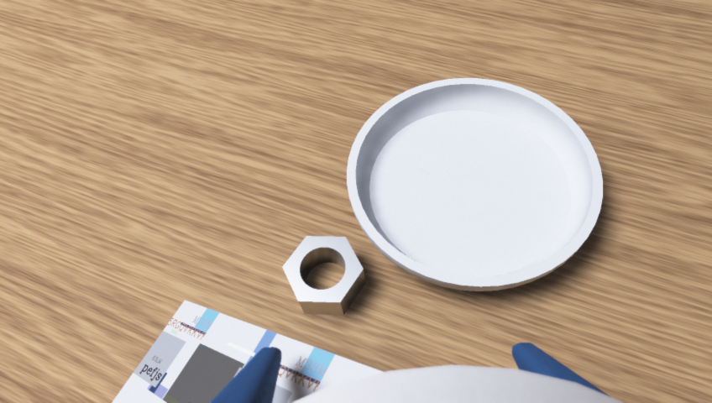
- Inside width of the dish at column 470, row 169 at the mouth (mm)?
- 90mm
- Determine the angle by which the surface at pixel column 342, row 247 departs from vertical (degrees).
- 90 deg
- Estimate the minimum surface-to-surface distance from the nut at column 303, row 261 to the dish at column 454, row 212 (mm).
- 7mm
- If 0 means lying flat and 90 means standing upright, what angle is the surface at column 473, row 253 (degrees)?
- 0 deg
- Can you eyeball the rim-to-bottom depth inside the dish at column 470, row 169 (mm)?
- 12mm
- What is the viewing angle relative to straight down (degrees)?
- 32 deg
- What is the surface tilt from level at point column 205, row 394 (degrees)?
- 31 deg
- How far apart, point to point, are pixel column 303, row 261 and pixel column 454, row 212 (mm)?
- 63mm
